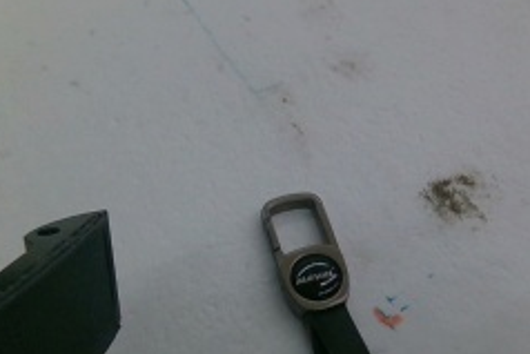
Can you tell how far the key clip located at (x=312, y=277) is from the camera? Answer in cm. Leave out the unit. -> 14.8
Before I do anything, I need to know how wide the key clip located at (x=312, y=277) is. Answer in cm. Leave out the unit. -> 1.9
